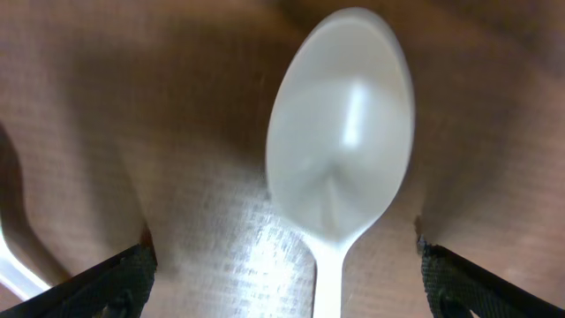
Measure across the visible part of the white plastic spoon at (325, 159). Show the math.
True size ≈ 3.9 cm
Endpoints: (267, 142), (401, 182)
Apparent size = √((401 − 267)² + (182 − 142)²) = 140 px
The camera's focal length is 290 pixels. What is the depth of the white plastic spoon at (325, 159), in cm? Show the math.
Distance from the camera = focal length × true size ÷ apparent size = 290 × 3.9 ÷ 140 = 8.1 cm
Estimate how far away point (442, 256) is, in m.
0.08
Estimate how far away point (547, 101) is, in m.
0.08
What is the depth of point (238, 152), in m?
0.08
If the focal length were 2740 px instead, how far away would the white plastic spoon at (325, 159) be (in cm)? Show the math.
Distance from the camera = focal length × true size ÷ apparent size = 2740 × 3.9 ÷ 140 = 76.3 cm
